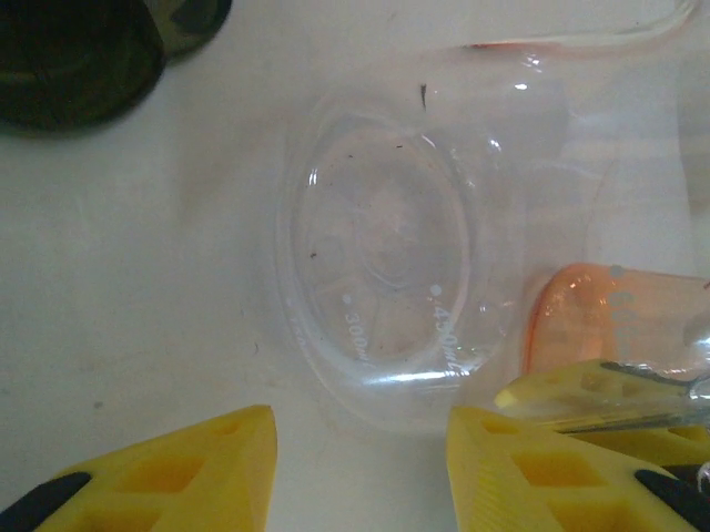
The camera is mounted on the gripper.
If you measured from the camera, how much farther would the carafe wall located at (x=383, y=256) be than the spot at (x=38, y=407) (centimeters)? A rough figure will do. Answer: Estimated 7 cm.
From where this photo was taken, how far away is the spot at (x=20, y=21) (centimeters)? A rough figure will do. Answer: I'd estimate 7 cm.
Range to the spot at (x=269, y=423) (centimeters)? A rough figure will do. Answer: Estimated at 9 cm.
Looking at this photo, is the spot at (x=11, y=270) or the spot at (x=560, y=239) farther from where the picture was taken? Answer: It's the spot at (x=560, y=239).
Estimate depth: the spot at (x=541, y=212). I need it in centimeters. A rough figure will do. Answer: That's 23 cm.
